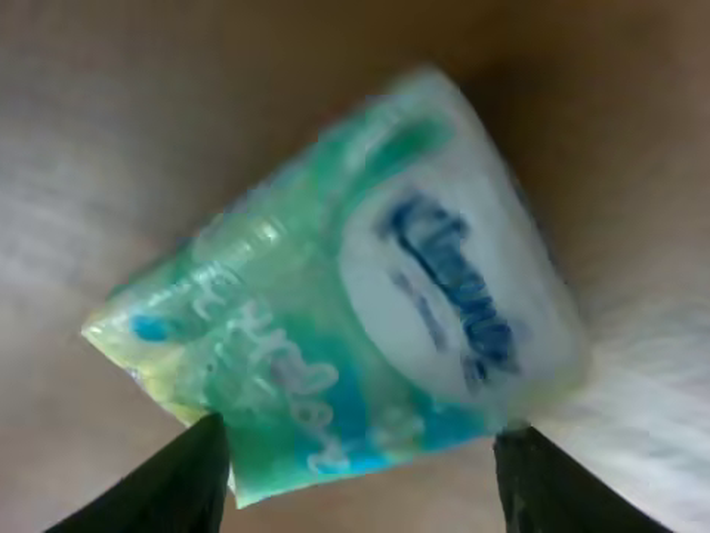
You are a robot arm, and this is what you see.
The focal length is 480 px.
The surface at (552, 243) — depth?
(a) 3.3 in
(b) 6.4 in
a
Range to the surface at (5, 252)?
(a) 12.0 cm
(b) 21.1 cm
a
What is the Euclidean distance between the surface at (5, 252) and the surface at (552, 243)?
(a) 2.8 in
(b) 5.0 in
b
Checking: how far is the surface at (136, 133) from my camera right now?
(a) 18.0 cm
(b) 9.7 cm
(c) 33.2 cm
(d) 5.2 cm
b
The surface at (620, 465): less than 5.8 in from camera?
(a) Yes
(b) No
a
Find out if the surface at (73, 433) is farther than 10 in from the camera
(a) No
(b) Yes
a
